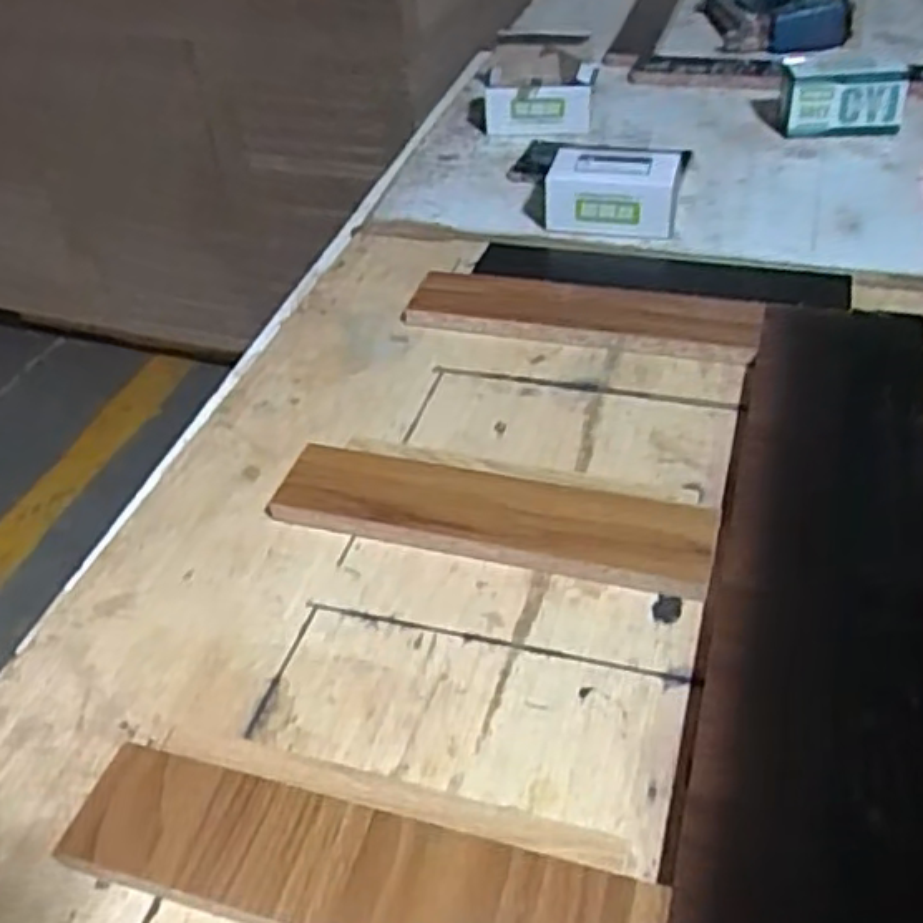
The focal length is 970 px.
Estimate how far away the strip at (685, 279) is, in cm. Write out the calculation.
Edge pixels: (480, 258), (851, 292)
Physical size: about 29.9 cm
Apparent size = sqrt((851 - 480)^2 + (292 - 258)^2) = 373 px
Depth = focal length * physical size / apparent size = 970 * 29.9 / 373 = 77.8 cm
